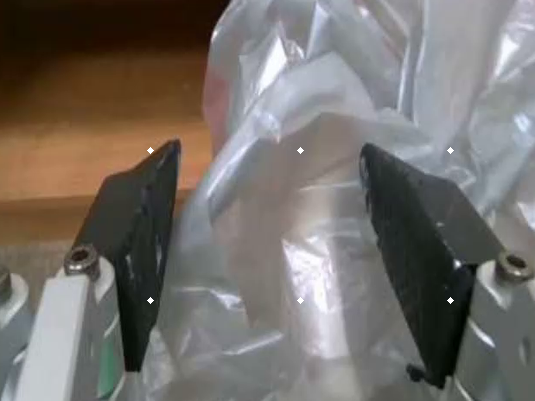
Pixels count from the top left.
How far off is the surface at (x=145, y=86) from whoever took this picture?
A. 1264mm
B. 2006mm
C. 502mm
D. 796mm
C
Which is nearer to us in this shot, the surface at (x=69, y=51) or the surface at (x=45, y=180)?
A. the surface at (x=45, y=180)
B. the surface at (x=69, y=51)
A
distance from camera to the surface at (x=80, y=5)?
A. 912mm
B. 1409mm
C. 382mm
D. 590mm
D
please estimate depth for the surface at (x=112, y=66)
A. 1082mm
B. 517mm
B
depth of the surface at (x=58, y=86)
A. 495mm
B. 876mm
A
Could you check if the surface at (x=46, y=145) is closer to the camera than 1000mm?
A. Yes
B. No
A
